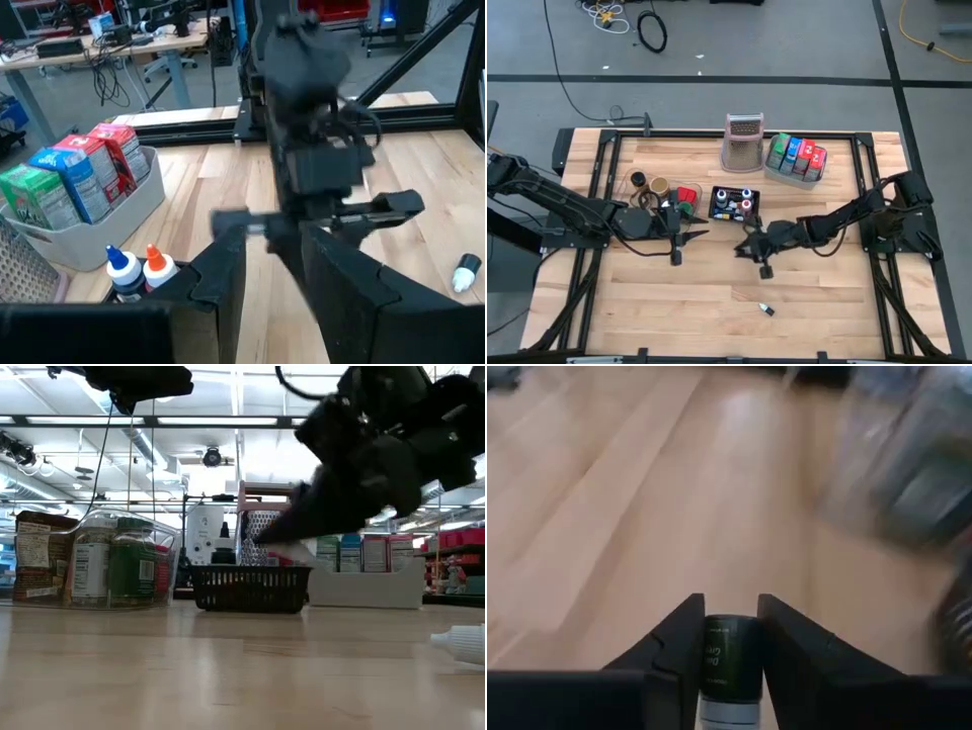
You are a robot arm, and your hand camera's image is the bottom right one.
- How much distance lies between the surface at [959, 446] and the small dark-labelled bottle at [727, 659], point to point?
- about 7.4in
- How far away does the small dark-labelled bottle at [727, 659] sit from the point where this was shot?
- about 3.5in
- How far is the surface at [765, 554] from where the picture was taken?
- about 8.8in
